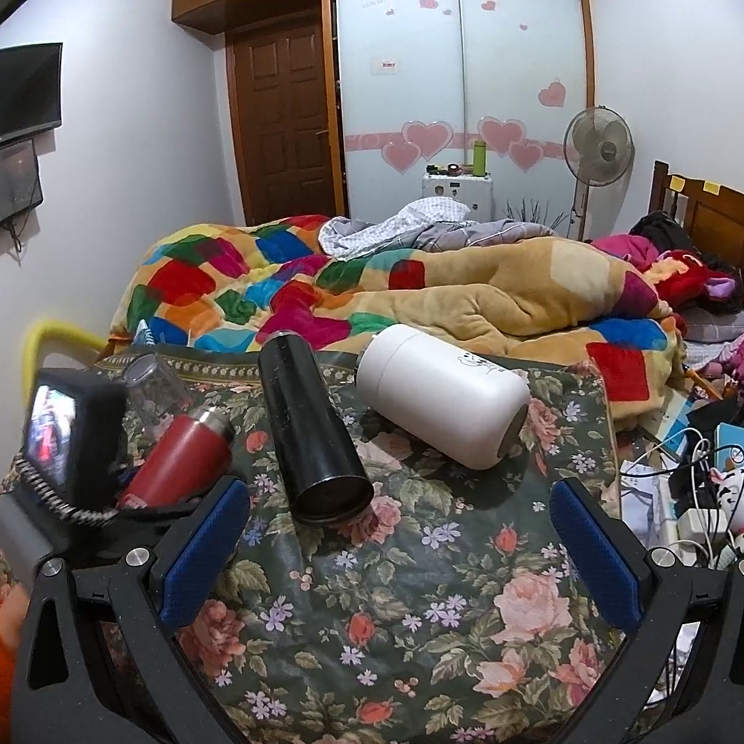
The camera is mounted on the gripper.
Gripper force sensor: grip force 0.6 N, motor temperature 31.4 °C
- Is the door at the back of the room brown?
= Yes, it is brown.
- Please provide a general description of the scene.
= The photo shows a bedroom in which a surface with a dark floral covering holds a black flask, a white container, a red bottle and a clear vessel. Behind it lies a bed with a multicoloured quilt, and farther back are a door, a wardrobe with heart decorations and a fan. Assorted clutter and cables lie on the right, and parts of the gripper are visible in the foreground.
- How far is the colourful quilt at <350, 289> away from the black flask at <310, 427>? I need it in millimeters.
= 546
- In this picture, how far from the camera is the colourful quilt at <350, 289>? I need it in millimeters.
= 748
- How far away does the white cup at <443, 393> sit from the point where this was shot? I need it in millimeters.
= 256
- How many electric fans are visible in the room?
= There is one electric fan visible.
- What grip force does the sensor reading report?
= The reported grip force is 0.6 N.
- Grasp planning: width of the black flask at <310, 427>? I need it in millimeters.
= 57
